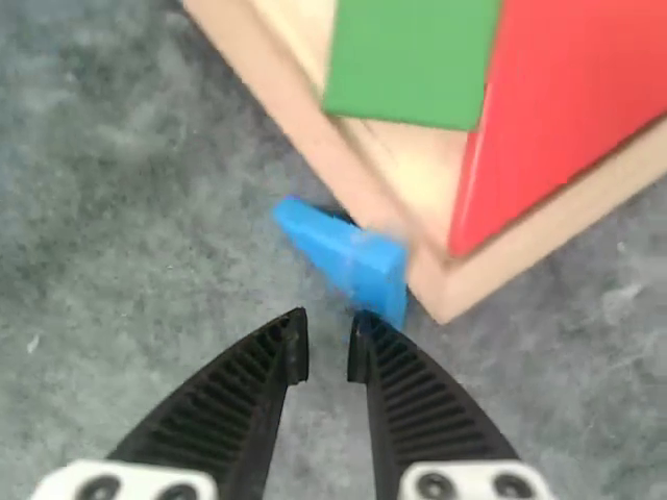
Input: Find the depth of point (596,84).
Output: 11.3 centimetres
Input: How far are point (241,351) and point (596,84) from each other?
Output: 10.5 centimetres
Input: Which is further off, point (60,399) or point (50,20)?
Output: Point (60,399)
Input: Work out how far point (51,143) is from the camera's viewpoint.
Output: 12.2 centimetres
